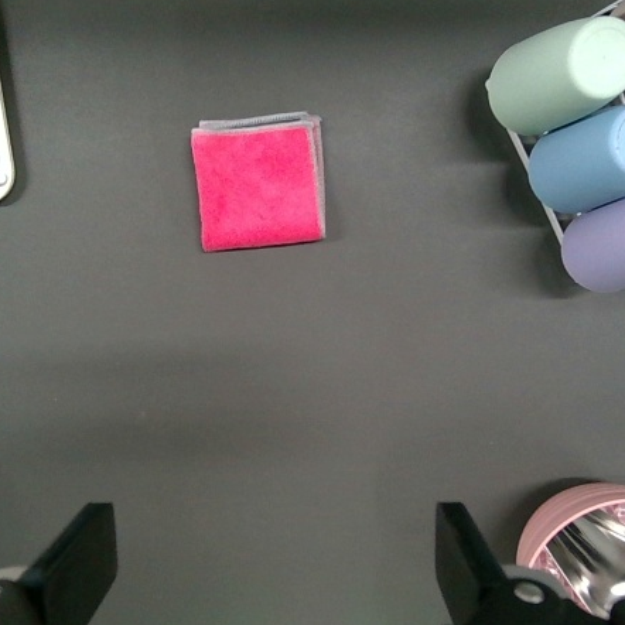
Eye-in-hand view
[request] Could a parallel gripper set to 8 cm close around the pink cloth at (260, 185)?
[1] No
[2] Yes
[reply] 1
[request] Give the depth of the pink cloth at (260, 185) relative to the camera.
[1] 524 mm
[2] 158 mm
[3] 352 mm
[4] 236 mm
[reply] 1
